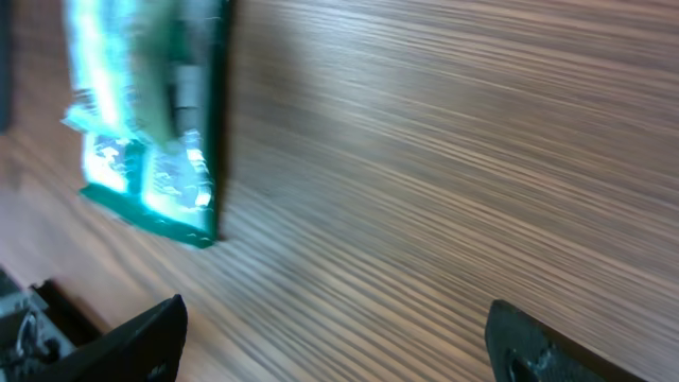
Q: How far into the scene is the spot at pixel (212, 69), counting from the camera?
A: 20.2 cm.
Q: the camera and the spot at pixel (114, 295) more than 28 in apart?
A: No.
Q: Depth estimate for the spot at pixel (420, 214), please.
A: 16.3 cm.
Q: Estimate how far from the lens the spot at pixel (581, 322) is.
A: 13.6 cm.
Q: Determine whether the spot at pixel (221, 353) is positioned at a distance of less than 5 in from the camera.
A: No.
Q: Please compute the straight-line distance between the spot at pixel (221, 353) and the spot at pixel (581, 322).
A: 23.2 cm.
